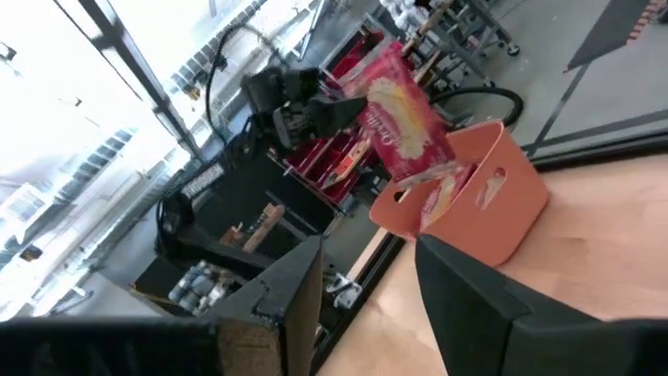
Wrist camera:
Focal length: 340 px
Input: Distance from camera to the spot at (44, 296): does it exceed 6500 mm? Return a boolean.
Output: False
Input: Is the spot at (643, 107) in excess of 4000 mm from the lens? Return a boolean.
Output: False
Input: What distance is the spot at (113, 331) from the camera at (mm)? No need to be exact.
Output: 35
